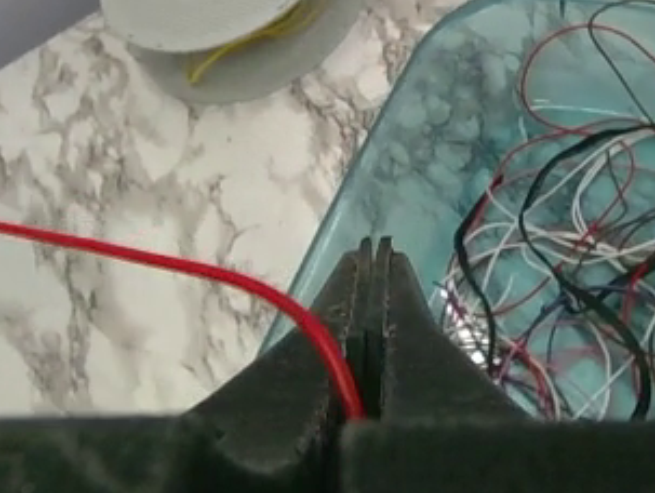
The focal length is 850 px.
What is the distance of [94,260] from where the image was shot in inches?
25.04

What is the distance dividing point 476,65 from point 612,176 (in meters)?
0.11

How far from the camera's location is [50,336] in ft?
2.03

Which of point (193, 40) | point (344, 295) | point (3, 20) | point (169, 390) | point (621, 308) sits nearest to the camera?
point (344, 295)

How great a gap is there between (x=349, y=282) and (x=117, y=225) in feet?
1.77

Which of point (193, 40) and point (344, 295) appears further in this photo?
point (193, 40)

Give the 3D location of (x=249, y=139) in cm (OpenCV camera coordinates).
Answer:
(-5.8, -8.1, 63.9)

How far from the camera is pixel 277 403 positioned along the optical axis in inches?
3.34

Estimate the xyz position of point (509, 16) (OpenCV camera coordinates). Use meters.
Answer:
(0.112, -0.143, 0.509)

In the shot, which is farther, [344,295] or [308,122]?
[308,122]

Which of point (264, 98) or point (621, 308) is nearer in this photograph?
point (621, 308)

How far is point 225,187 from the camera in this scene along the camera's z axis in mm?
626

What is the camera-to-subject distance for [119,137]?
68.5 centimetres

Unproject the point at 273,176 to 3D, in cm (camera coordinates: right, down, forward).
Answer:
(-3.8, -5.1, 61.6)

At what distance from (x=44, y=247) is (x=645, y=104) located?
0.44 meters

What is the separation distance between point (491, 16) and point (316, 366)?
0.46 m

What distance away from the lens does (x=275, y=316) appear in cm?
56.3

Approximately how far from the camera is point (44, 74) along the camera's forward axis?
0.75m

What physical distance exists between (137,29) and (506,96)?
0.28 meters

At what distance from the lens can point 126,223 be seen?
2.106 ft

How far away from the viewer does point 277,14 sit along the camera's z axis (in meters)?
0.59

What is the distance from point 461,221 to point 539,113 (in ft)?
0.31

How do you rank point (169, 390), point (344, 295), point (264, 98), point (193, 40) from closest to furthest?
point (344, 295), point (169, 390), point (193, 40), point (264, 98)
